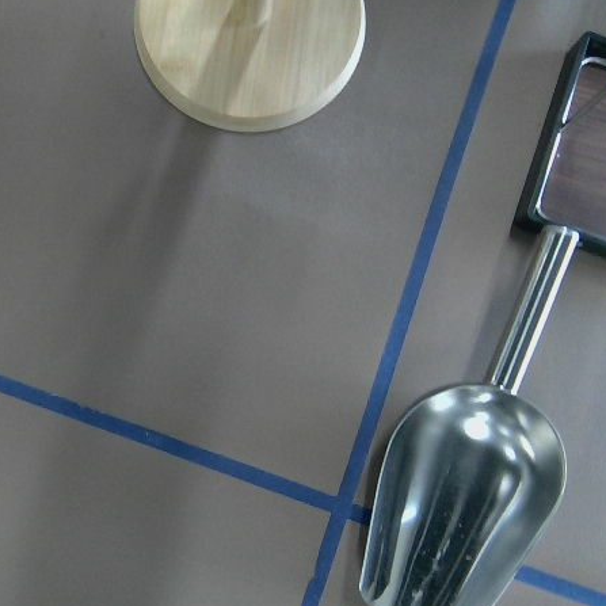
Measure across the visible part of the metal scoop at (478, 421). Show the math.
True span ≈ 8.2 cm
Edge pixels: (432, 394), (565, 473)
Span in the image = √((565 - 432)² + (473 - 394)²) = 155 px
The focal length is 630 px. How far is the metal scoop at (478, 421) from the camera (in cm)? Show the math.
Distance from the camera = focal length × true span / span in the image = 630 × 8.2 / 155 = 33.3 cm
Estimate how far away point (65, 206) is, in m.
0.402
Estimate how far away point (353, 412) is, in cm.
38.6
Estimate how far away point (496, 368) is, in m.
0.349
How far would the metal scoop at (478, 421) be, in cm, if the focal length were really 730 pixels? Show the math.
Distance from the camera = focal length × true span / span in the image = 730 × 8.2 / 155 = 38.6 cm
